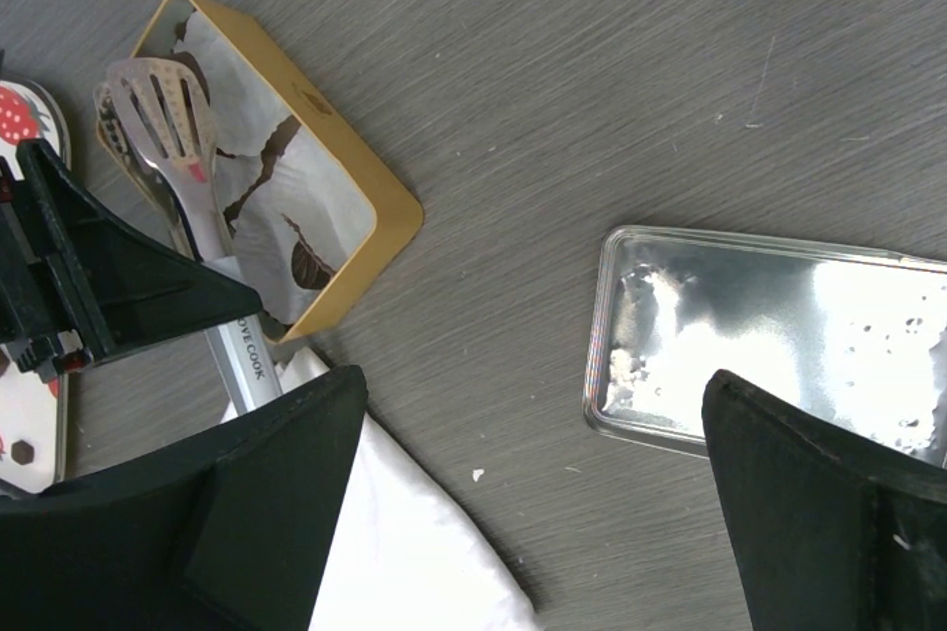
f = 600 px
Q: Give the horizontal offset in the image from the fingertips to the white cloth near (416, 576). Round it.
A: Left 8 cm.
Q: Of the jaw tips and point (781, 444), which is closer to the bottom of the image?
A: Point (781, 444).
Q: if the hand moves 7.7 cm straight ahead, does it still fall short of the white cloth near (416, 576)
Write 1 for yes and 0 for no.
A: 0
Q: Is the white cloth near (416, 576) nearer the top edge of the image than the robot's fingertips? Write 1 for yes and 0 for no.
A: 0.
